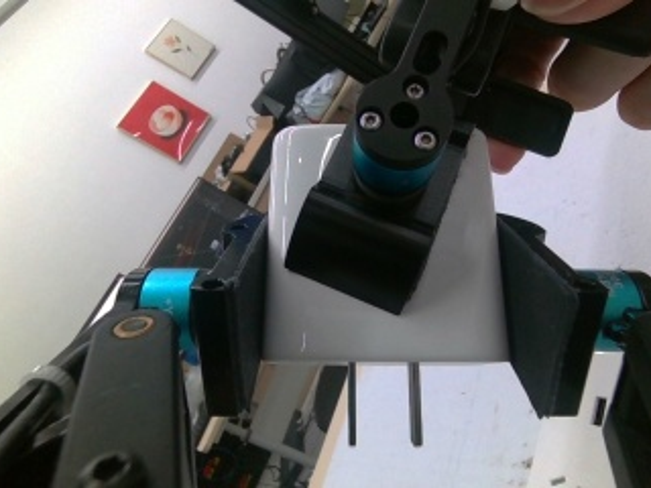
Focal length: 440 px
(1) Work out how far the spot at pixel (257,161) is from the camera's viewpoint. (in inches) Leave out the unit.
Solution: 117.5
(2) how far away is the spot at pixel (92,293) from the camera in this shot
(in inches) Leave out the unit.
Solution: 119.5
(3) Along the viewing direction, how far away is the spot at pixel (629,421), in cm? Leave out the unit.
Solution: 6.4
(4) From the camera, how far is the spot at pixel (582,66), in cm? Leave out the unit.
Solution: 12.7
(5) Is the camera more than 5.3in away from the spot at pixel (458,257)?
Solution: No
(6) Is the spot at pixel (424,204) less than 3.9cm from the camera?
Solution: No
